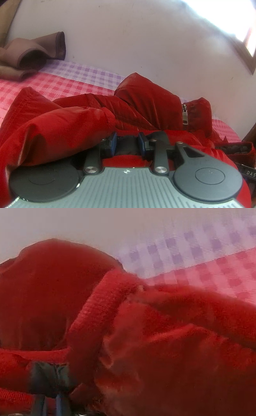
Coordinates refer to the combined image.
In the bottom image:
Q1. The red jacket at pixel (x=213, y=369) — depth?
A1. 2.5 inches

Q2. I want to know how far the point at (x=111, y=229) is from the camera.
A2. 15.4 inches

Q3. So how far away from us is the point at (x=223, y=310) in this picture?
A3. 2.7 inches

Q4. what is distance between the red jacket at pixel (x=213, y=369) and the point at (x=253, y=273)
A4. 9.8 inches

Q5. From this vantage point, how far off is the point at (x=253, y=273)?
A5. 11.0 inches

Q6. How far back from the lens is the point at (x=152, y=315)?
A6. 2.9 inches

